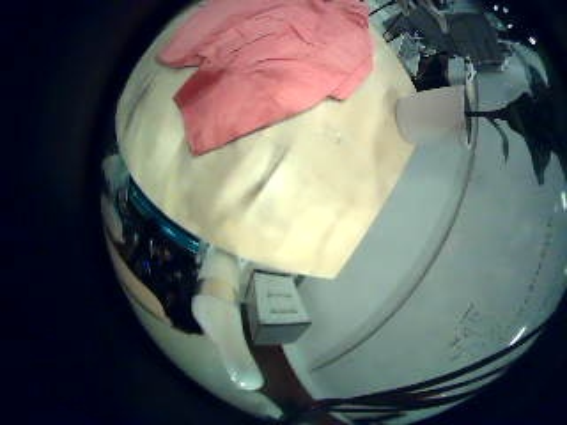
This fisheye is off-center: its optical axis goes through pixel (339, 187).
What depth would a depth sensor at the camera report for the spot at (362, 247)? Reply in plain English. -> It's about 893 millimeters away.
What depth would a depth sensor at the camera report for the spot at (282, 227)? Reply in plain English. -> It's about 279 millimeters away.
What depth would a depth sensor at the camera report for the spot at (240, 239)? Reply in plain English. -> It's about 233 millimeters away.
What depth would a depth sensor at the camera report for the spot at (314, 268)? Reply in plain English. -> It's about 353 millimeters away.
What depth would a depth sensor at the camera report for the spot at (365, 105)? Reply in plain English. -> It's about 314 millimeters away.
